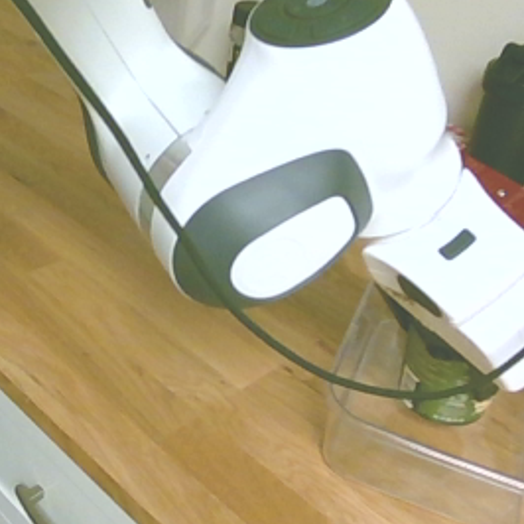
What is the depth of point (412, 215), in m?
0.424
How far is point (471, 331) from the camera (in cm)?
43.3
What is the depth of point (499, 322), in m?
0.432
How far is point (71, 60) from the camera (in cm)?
41.7
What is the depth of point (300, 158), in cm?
37.1
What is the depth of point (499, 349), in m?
0.437
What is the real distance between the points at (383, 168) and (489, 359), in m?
0.135
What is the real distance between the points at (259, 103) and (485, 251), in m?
0.157
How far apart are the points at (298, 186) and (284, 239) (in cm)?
2.7
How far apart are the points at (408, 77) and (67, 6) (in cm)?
17.2
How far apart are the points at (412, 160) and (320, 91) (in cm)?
7.0
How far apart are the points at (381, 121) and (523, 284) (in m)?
0.137
